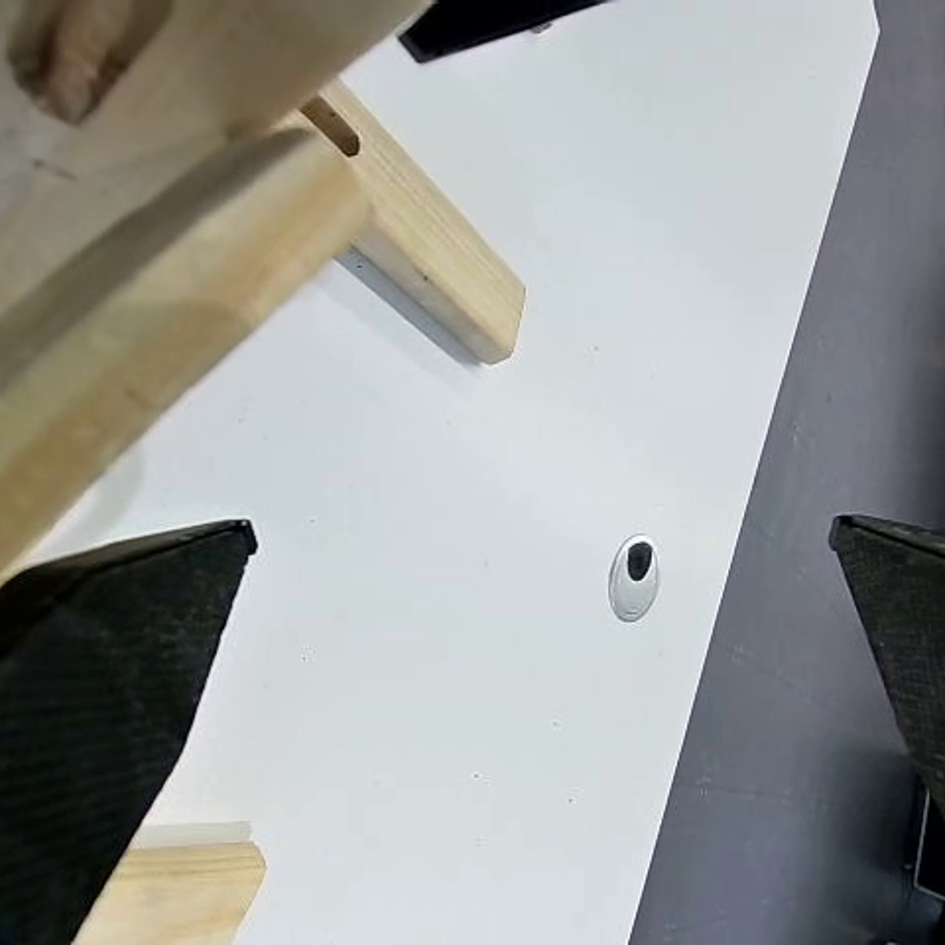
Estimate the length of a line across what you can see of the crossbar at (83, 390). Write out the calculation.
True size: about 1.9 cm
Endpoints: (6, 311), (132, 441)
Size in pixels = sqrt((132 - 6)^2 + (441 - 311)^2) = 181 px
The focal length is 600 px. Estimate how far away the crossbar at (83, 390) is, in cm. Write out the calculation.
Depth = focal length * true size / size in pixels = 600 * 1.9 / 181 = 6.3 cm
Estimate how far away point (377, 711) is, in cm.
25.7
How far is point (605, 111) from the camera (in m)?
0.339
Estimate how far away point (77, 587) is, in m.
0.060
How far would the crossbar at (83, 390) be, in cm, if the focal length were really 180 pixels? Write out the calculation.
Depth = focal length * true size / size in pixels = 180 * 1.9 / 181 = 1.9 cm
